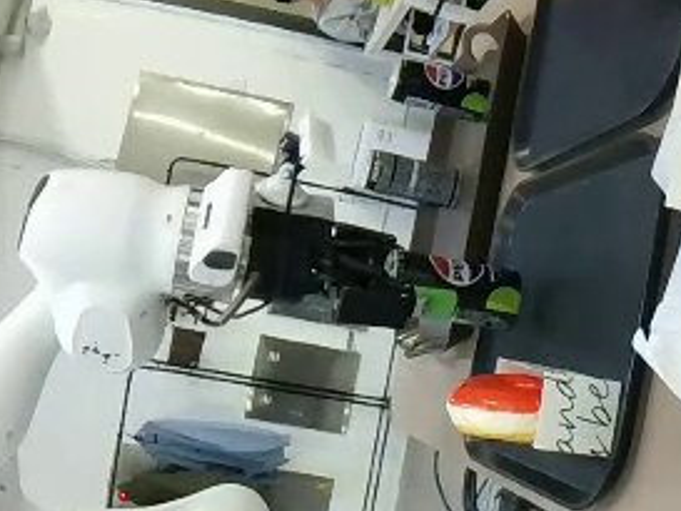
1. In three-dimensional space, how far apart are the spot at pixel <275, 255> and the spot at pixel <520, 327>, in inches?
6.9
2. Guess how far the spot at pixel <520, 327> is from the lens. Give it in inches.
23.9
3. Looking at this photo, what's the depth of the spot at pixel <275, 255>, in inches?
24.7
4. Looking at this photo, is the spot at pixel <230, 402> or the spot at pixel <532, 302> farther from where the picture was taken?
spot at pixel <230, 402>
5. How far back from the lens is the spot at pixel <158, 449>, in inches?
63.7
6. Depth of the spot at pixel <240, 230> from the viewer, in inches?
23.9
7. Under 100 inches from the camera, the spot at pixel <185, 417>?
Yes.
